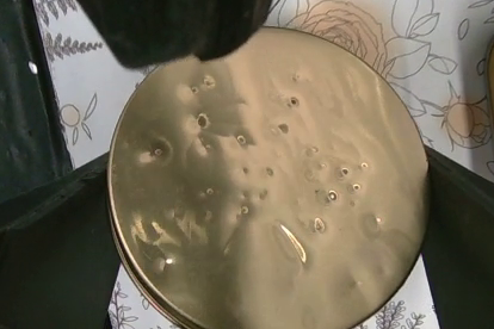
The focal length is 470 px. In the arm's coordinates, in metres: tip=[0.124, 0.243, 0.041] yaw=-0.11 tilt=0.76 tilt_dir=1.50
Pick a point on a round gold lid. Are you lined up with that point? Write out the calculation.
Round gold lid: at (270, 167)
Spot straight below the gripper: (272, 156)
Gap right in the picture ≈ 0.001 m
Gap up in the picture ≈ 0.005 m (as if seen from straight overhead; perspective puts the point's pixel below the landing spot)
Picture right, in the arm's axes = (cos(yaw), sin(yaw)) = (cos(-0.11), sin(-0.11)) = (0.994, -0.110)
Picture up, in the arm's axes = (-sin(yaw), cos(yaw)) = (0.110, 0.994)
Move = gap right × picture right + gap up × picture up = 0.001 × (0.994, -0.110) + 0.005 × (0.110, 0.994) = (0.002, 0.005) m
Goal = tip + move = (0.124, 0.243) + (0.002, 0.005) = (0.126, 0.248) m
Length of the move = √(0.002² + 0.005²) = 0.005 m
Lined up (within 0.02 m)? 0.005 < 0.02, so yes
